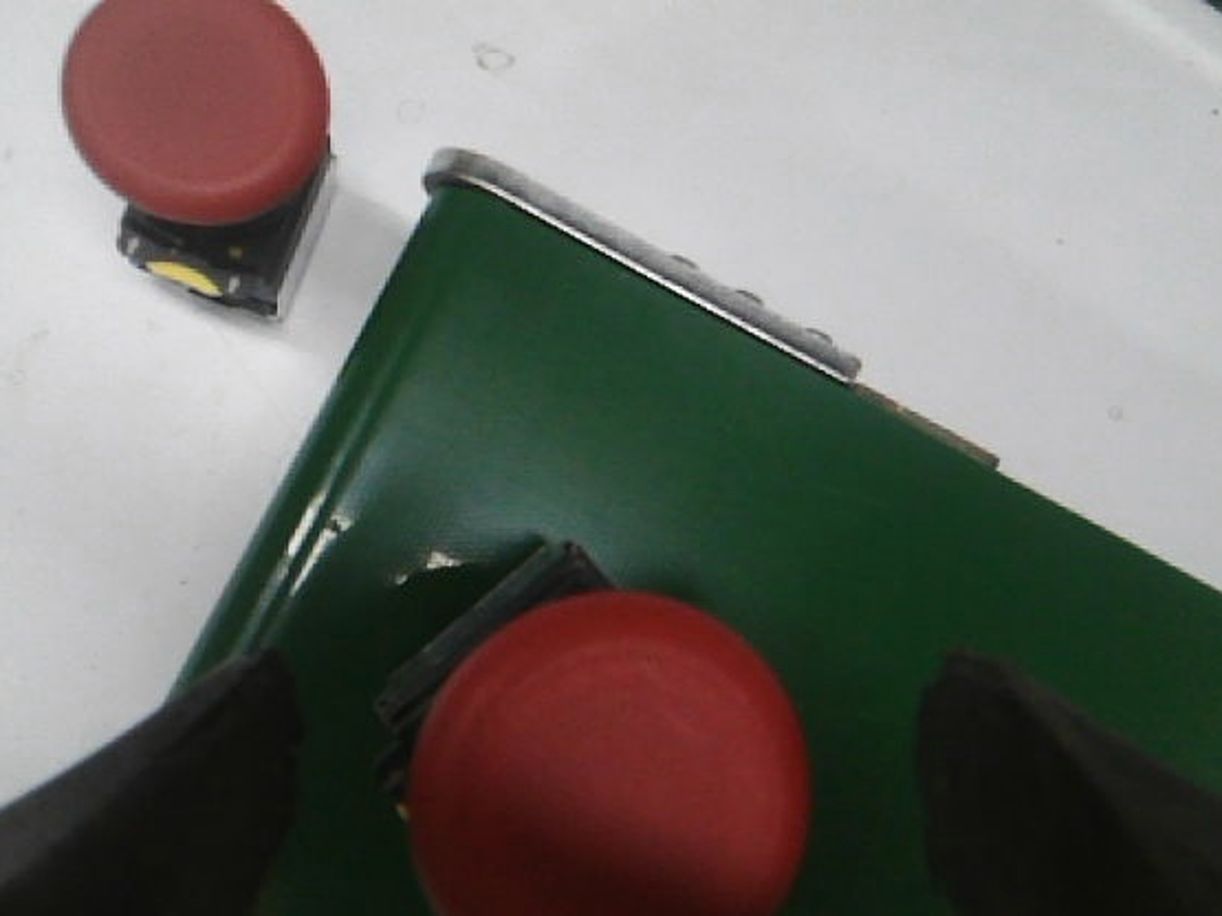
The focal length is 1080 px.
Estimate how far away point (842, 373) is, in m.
0.188
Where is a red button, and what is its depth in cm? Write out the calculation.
Position in the image: (608, 787)
Endpoints: (410, 798), (809, 798)
Size in the image = 809 - 410 = 399 px
Physical size: about 4.4 cm
Depth = focal length * physical size / size in the image = 1080 * 4.4 / 399 = 11.9 cm
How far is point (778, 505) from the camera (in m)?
0.185
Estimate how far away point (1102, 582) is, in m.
0.198
